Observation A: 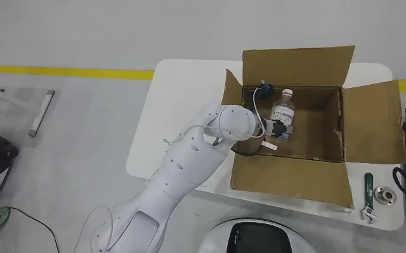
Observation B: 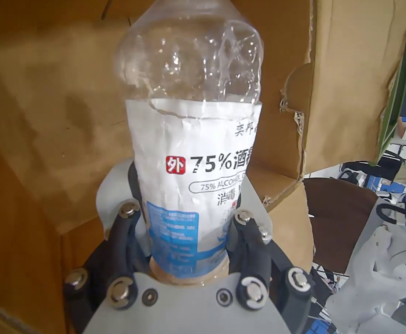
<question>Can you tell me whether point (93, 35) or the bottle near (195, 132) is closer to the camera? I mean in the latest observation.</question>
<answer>bottle near (195, 132)</answer>
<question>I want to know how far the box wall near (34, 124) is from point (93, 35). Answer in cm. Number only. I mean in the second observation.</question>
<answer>11.6</answer>
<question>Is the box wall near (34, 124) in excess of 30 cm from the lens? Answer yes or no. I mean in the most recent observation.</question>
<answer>No.</answer>
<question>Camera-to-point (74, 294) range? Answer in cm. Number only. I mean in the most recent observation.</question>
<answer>5.6</answer>
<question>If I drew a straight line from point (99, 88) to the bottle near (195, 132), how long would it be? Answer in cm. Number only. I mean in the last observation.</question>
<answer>19.7</answer>
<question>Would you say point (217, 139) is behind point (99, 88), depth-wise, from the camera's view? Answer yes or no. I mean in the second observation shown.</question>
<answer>No.</answer>
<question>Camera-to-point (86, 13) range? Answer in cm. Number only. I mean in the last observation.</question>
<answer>15.3</answer>
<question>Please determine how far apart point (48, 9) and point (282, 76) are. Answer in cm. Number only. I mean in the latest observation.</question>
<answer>23.6</answer>
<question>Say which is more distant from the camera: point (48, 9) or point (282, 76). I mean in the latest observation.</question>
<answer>point (282, 76)</answer>
